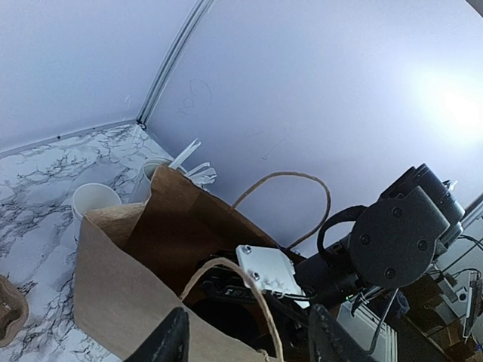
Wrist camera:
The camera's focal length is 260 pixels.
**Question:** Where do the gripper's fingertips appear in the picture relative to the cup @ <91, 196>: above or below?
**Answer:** below

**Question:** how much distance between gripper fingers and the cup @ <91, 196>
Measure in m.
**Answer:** approx. 0.409 metres

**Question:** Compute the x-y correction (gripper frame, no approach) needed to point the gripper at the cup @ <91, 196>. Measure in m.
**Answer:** left: 0.275 metres, down: 0.094 metres

